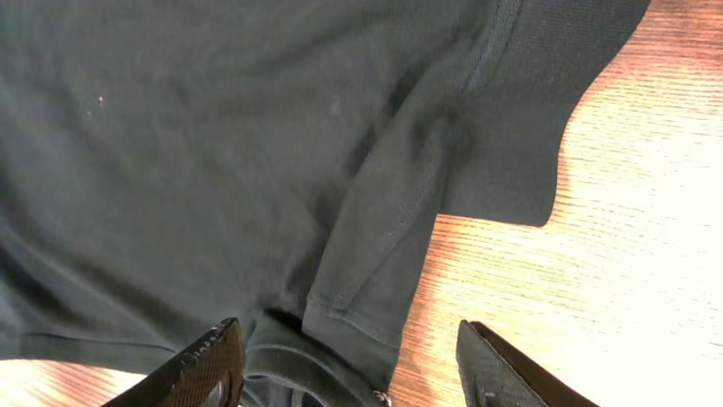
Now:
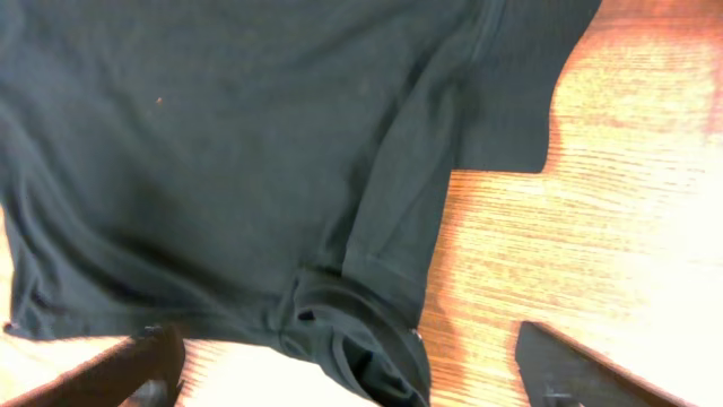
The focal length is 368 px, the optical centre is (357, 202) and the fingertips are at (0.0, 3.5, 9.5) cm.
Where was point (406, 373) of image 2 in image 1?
out of view
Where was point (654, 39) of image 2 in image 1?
[696, 70]
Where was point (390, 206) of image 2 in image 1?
[359, 257]
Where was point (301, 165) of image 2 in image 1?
[260, 190]
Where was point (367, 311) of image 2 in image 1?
[327, 379]
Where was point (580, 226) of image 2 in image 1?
[584, 290]
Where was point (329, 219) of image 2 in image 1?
[291, 256]
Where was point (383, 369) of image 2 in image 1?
out of view
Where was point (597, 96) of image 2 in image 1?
[618, 137]
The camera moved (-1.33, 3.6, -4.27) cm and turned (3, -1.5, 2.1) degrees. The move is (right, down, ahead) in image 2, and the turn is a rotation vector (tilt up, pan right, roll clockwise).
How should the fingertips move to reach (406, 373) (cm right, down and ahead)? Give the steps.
Same point in image 1: out of view, so can't triangulate
Depth ~ 23.6 cm
Right of the camera = (x - centre x) * depth / focal length = (406 - 357) * 23.6 / 368 = 3.1 cm
Down from the camera = (y - centre y) * depth / focal length = (373 - 202) * 23.6 / 368 = 11.0 cm
Offset = (right, down, depth) - fingertips = (3.1, 11.0, 23.6) - (0.0, 3.5, 9.5) = (3.1, 7.5, 14.1) cm
Is that point where the fingertips would close? no
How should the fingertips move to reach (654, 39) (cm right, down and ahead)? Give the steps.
Same point in image 1: (696, 70)
Lens distortion: small
With the camera's turn undone = (696, 70) rotated by (-3, 1.5, -2.1) degrees = (703, 76)
Disparity in x = 703 - 654 = 49 px
Pixels from centre = 703 - 357 = 346 px
Depth = (focal length * move right - pixels from centre * move ahead) / disparity = (368 * (-1.33) - 346 * (-4.27)) / 49 = (-489.44 - (-1477.42)) / 49 = 987.98 / 49 = 20.2 cm
Right of the camera ~ 16.5 cm
Down from the camera ~ -9.1 cm
Offset = (right, down, depth) - fingertips = (16.5, -9.1, 20.2) - (0.0, 3.5, 9.5) = (16.5, -12.6, 10.7) cm
Is that point where the fingertips would close? no
